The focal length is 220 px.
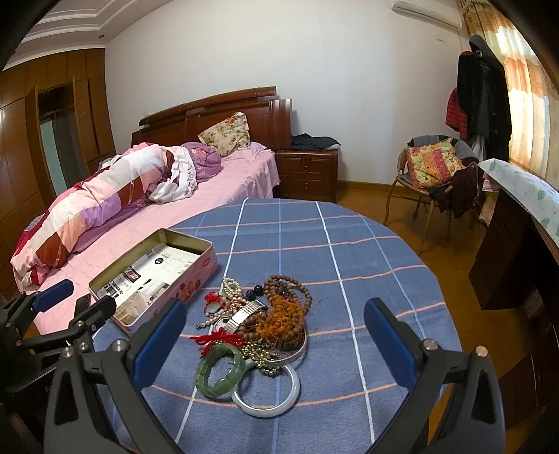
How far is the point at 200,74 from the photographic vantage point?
5.562ft

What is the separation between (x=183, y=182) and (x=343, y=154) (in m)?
1.559

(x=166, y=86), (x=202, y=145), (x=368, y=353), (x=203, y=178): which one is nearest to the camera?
(x=368, y=353)

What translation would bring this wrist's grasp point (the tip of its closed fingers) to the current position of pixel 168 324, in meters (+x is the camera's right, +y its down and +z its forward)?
(-0.049, 0.003, -0.044)

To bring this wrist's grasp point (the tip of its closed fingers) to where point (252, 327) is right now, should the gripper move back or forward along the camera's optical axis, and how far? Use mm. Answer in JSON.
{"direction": "forward", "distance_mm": 101}

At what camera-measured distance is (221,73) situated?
1663 millimetres

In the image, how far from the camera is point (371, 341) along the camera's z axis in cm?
21.5

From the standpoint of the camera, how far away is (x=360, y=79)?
4.760ft

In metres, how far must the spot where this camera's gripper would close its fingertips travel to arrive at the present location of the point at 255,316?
0.125

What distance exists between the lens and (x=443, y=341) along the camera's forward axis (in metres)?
0.178

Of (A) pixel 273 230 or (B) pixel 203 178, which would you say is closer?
(A) pixel 273 230

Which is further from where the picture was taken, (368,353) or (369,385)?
(368,353)

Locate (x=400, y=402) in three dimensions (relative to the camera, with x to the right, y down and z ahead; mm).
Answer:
(128, 164, 138)

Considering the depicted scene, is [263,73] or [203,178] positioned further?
[263,73]

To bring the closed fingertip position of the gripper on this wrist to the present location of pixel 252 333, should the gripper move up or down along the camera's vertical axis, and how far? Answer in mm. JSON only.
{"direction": "down", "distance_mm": 69}

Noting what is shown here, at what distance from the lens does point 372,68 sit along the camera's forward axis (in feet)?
4.423

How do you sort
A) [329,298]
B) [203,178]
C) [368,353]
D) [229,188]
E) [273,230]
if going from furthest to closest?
[203,178] > [229,188] > [273,230] > [329,298] > [368,353]

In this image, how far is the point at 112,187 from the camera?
2.643ft

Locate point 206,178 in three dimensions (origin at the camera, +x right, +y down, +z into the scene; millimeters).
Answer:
(-414, -378, 1256)

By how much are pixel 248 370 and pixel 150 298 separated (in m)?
0.196

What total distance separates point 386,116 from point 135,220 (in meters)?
2.167

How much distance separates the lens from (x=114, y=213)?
0.842 metres

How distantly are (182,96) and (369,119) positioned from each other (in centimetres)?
198.9

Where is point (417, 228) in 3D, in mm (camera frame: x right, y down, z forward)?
(1131, -83, 1401)

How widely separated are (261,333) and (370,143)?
82.99 inches

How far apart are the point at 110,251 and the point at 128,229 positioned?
0.537ft

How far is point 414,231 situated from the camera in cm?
137.5
